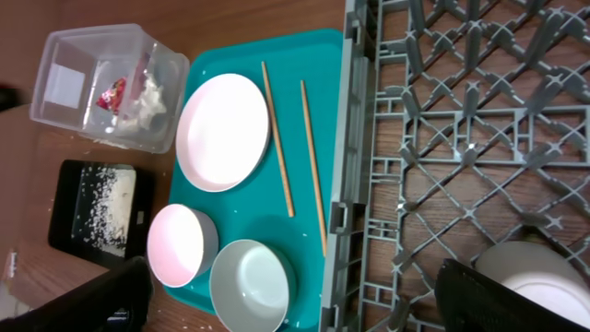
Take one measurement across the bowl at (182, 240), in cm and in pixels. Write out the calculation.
Actual size: about 12.2 cm
Edges: (166, 285), (194, 210)
Size in pixels = sqrt((194 - 166)^2 + (285 - 210)^2) = 80 px
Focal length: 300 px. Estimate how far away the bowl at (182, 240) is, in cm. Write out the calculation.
Depth = focal length * actual size / size in pixels = 300 * 12.2 / 80 = 45.8 cm
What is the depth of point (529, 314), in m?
0.061
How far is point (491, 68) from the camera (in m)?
0.310
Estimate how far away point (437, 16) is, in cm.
34.1
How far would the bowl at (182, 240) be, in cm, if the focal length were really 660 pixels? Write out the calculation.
Depth = focal length * actual size / size in pixels = 660 * 12.2 / 80 = 100.6 cm
